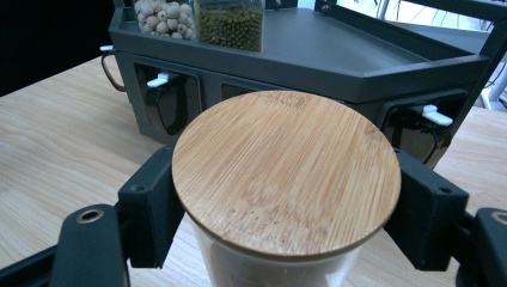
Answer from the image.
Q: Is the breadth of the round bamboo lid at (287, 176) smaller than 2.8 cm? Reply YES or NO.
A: NO.
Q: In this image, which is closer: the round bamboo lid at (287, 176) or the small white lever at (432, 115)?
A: The round bamboo lid.
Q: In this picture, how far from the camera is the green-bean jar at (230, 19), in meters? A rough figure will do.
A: 0.22 m.
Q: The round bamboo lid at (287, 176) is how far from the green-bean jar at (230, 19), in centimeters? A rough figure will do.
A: 20 cm.
